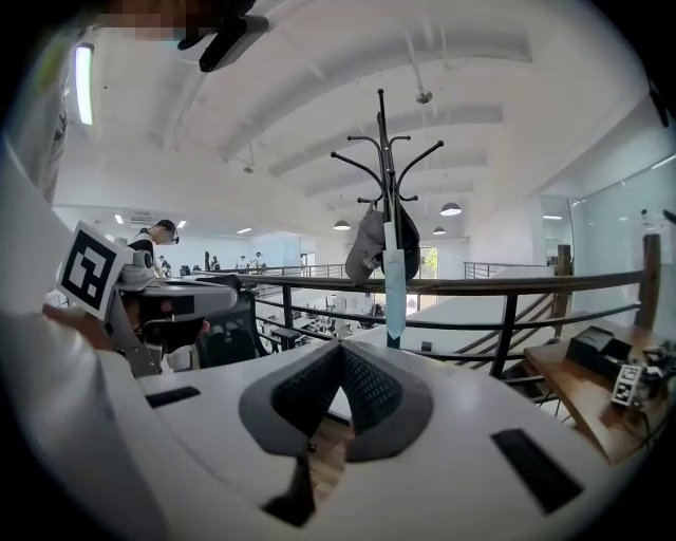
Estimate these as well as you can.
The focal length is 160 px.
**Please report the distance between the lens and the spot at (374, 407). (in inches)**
2.7

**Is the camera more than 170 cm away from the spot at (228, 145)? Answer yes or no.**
yes

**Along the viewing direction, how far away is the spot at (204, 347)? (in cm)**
78.6

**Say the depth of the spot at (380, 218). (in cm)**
53.2

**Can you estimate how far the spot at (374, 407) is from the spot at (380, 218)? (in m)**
0.538

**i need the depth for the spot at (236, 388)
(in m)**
0.051

